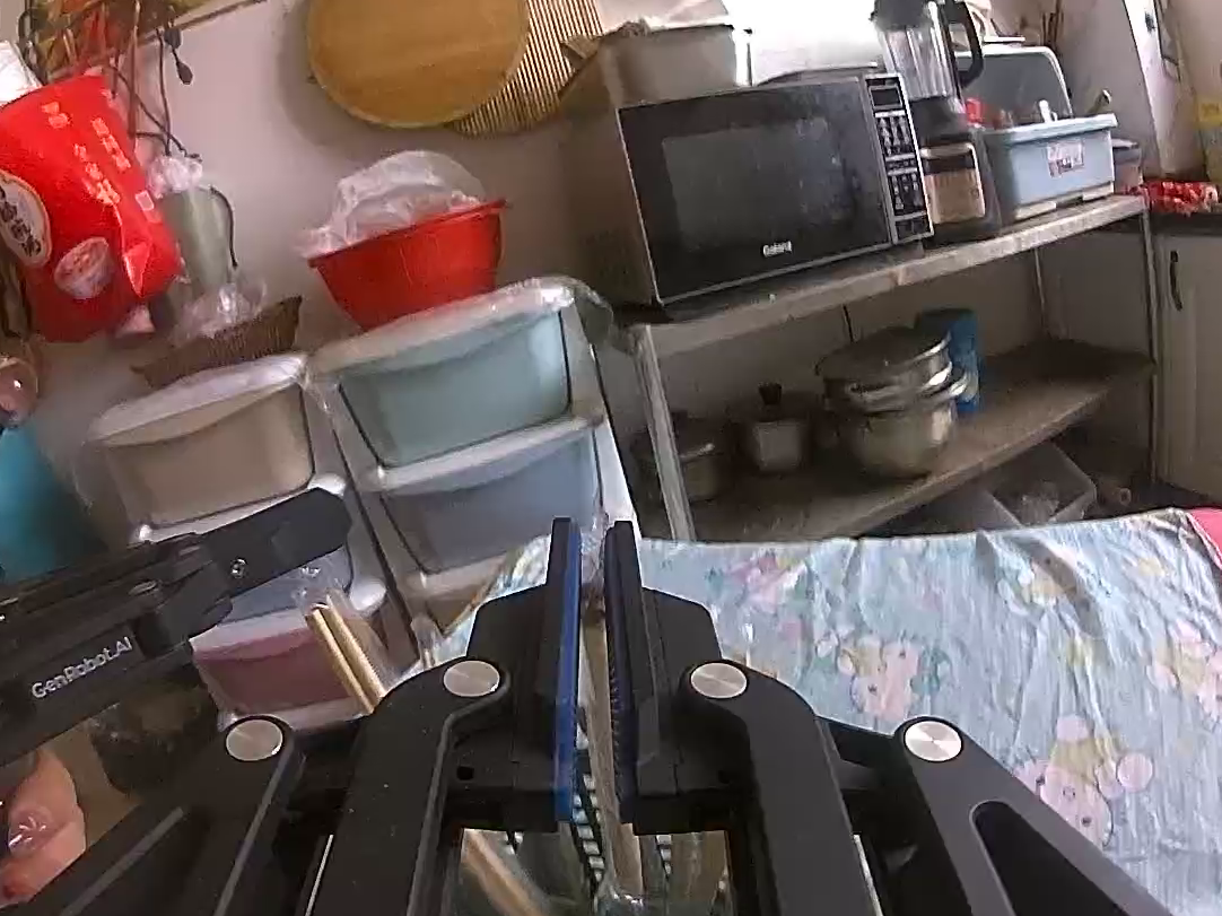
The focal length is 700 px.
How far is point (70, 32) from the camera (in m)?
0.894
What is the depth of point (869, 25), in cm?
125.4
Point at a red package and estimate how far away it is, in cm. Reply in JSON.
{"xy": [60, 182], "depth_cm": 74.7}
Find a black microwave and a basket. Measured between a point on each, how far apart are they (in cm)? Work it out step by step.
Black microwave: at (706, 192), depth ≈ 85.6 cm
Basket: at (442, 259), depth ≈ 83.8 cm
Offset across the image ≈ 34.2 cm
Depth offset = 85.6 - 83.8 = 1.8 cm
Total distance = sqrt(offset across the image^2 + depth offset^2) = sqrt(34.2^2 + 1.8^2) = 34.2 cm
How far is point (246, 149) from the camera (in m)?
1.022
